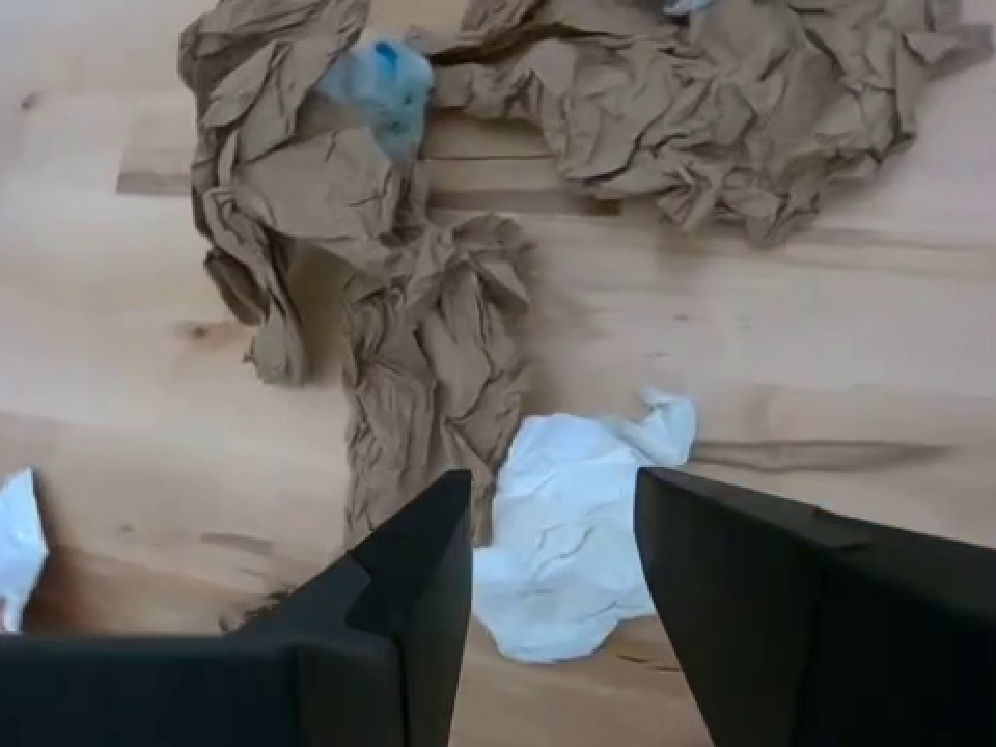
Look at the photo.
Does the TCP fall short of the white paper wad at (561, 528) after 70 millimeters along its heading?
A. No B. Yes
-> A. No
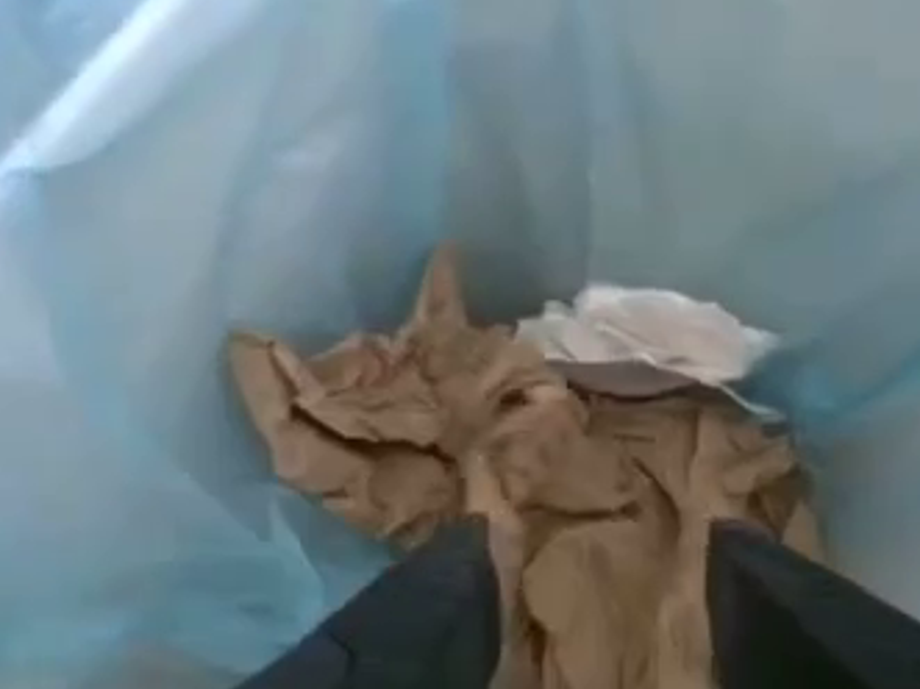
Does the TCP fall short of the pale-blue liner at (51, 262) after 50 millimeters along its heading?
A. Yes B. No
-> B. No
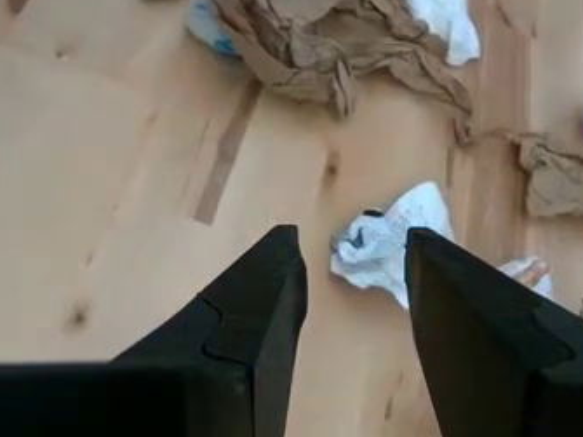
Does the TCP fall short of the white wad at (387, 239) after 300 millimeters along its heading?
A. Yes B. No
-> B. No
